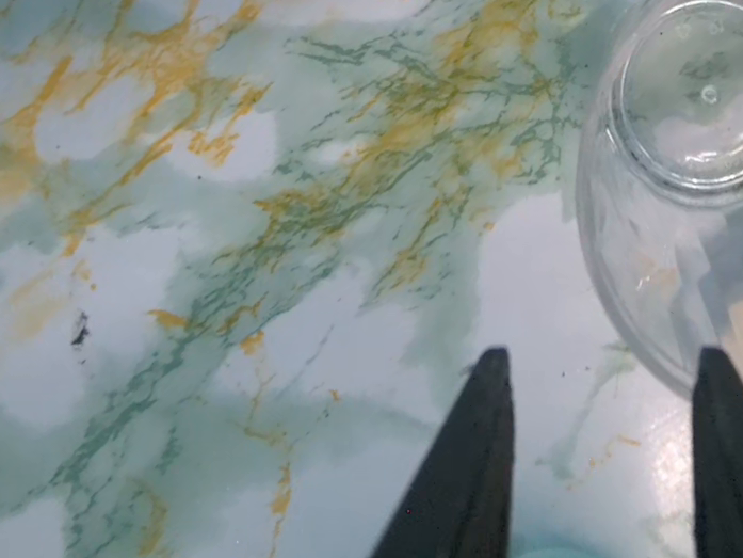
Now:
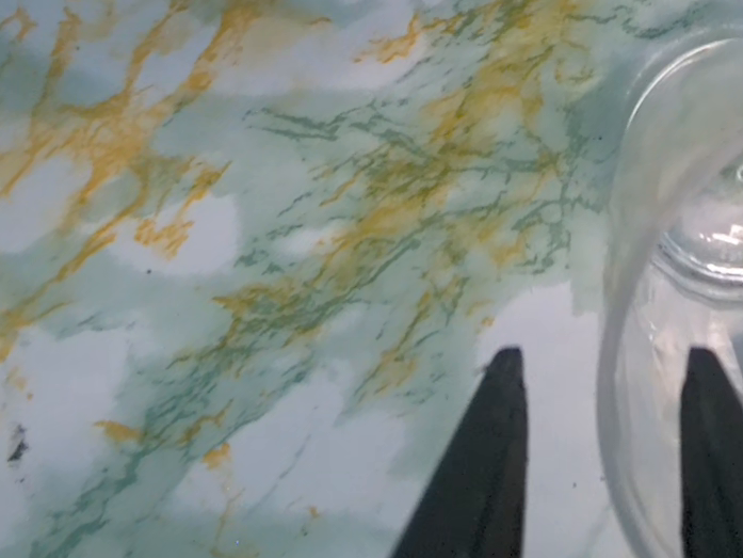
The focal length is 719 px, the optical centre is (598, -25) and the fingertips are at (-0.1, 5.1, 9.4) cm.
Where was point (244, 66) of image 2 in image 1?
[286, 0]
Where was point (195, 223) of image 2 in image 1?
[240, 135]
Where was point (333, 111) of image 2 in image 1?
[360, 40]
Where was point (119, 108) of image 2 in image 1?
[180, 35]
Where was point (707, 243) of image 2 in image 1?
[677, 157]
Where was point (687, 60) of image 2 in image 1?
[661, 1]
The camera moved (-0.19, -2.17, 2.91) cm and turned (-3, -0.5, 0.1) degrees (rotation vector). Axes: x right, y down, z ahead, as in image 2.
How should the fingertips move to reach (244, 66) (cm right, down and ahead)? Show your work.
Same point in image 1: (286, 0)
Lens distortion: small
With the camera's turn undone = (286, 0) rotated by (3, 0.5, -0.1) degrees = (294, -37)
Parallax in y = -37 − 66 = -103 px
Pixels from centre = -37 − (-25) = -12 px
Depth = (focal length × move down − pixels from centre × move ahead) / parallax = (719 × (-2.17) − (-12) × 2.91) / (-103) = (-1560.23 − (-34.92)) / (-103) = -1525.31 / (-103) = 14.8 cm
Right of the camera = (x − centre x) × depth / focal length = (244 − 598) × 14.8 / 719 = -7.3 cm
Down from the camera = (y − centre y) × depth / focal length = (66 − (-25)) × 14.8 / 719 = 1.9 cm
Offset = (right, down, depth) − fingertips = (-7.3, 1.9, 14.8) − (-0.1, 5.1, 9.4) = (-7.2, -3.2, 5.4) cm
Would the fingertips close on that exact spot? no
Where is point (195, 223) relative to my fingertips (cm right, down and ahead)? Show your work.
Same point in image 1: (240, 135)
Lens distortion: small
With the camera's turn undone = (240, 135) rotated by (3, 0.5, -0.1) degrees = (252, 96)
Parallax in y = 96 − 223 = -127 px
Pixels from centre = 96 − (-25) = 121 px
Depth = (focal length × move down − pixels from centre × move ahead) / parallax = (719 × (-2.17) − 121 × 2.91) / (-127) = (-1560.23 − 352.11) / (-127) = -1912.34 / (-127) = 15.1 cm
Right of the camera ≈ -8.6 cm
Down from the camera ≈ 4.9 cm
Offset = (right, down, depth) − fingertips = (-8.6, 4.9, 15.1) − (-0.1, 5.1, 9.4) = (-8.5, -0.2, 5.7) cm
Would the fingertips close on that exact spot? no
